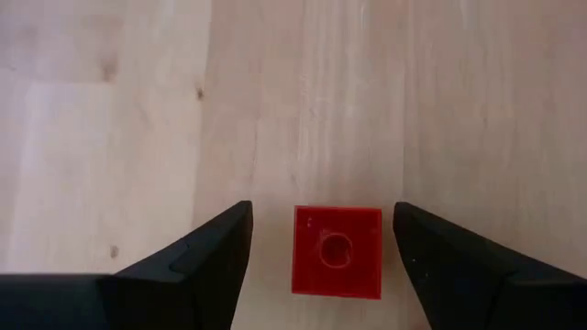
**Question:** Tell me the end-effector-frame translation to the small red cube near 337,254.
**Answer:** Right by 0.5 cm, then down by 1.1 cm, then back by 0.6 cm.

